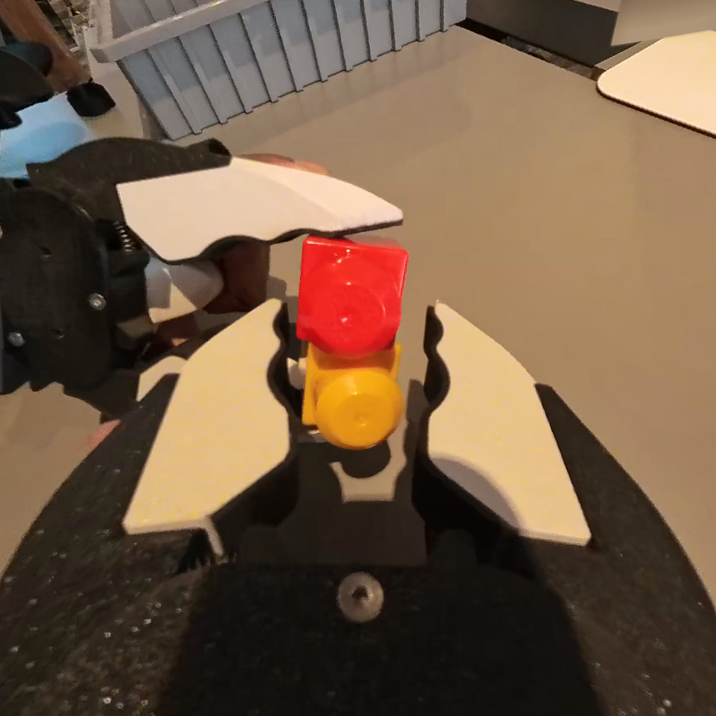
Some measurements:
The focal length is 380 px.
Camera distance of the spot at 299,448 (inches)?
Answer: 8.6 inches
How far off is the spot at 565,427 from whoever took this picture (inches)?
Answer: 3.3 inches
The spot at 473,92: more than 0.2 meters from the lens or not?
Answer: yes
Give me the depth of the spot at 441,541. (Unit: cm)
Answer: 6.3 centimeters
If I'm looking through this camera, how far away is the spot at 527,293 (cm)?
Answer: 23.9 centimeters
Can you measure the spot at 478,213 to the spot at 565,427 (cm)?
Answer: 23.7 centimeters
